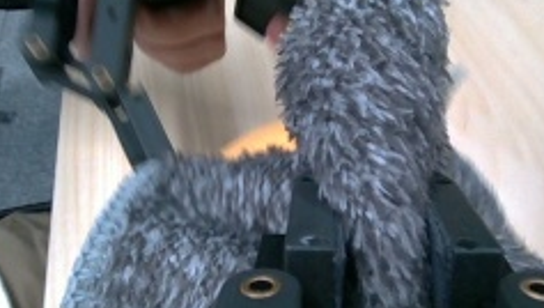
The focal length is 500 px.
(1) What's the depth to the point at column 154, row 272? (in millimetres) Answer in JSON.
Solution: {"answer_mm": 90}
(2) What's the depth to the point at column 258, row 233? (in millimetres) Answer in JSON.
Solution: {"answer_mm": 96}
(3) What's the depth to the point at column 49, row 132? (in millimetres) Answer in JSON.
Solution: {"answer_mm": 1339}
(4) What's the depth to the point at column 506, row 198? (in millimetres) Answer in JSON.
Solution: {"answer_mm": 255}
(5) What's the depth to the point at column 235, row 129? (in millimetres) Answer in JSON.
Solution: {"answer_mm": 308}
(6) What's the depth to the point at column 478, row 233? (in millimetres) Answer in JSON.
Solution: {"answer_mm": 75}
